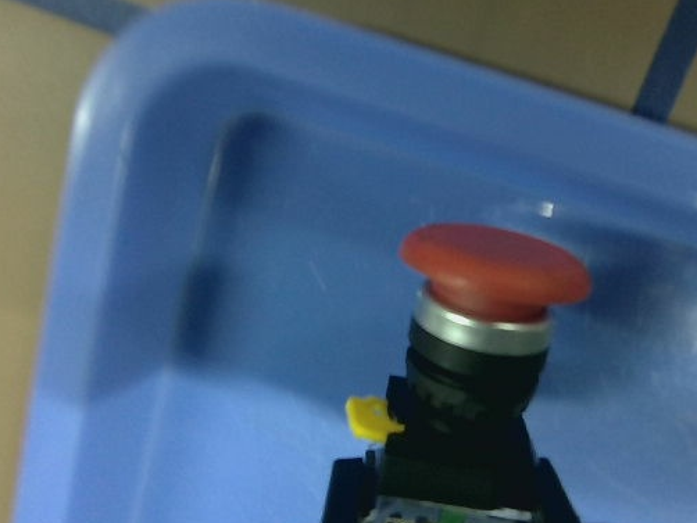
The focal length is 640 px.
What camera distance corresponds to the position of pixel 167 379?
0.701ft

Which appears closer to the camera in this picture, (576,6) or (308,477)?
(576,6)

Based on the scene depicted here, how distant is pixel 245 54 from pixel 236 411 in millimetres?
114

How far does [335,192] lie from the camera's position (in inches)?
7.70

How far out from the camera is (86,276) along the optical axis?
178mm

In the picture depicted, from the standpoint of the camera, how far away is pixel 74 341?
0.182 m

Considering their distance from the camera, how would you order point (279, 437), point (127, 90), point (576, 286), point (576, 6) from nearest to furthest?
point (576, 286)
point (127, 90)
point (576, 6)
point (279, 437)

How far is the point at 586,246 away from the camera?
0.191 meters

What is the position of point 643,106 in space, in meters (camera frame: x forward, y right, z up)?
(0.192, 0.090, 0.048)

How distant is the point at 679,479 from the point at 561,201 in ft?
0.329

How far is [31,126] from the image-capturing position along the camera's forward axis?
216 millimetres

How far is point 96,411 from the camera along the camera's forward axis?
7.48 inches

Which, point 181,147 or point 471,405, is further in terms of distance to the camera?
point 181,147

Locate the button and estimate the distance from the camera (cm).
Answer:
(496,268), 12.5 cm

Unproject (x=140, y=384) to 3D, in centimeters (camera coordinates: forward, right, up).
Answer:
(20.4, -6.4, -3.8)

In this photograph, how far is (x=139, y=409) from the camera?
207 mm

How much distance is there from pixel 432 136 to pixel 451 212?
0.031 metres

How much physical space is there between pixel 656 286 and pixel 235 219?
0.130 m
